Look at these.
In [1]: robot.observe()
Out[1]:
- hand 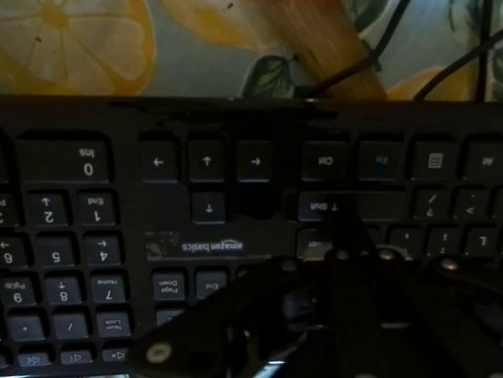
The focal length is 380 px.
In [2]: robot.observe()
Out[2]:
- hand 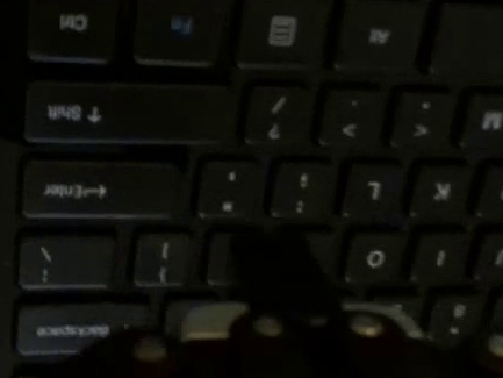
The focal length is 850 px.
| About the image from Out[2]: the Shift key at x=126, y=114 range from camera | 19.6 cm |
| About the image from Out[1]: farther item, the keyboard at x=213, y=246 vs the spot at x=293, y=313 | the keyboard at x=213, y=246 |
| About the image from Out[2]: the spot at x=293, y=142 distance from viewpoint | 21.2 cm |
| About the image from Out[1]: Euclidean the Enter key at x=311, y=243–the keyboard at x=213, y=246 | 4.4 cm |
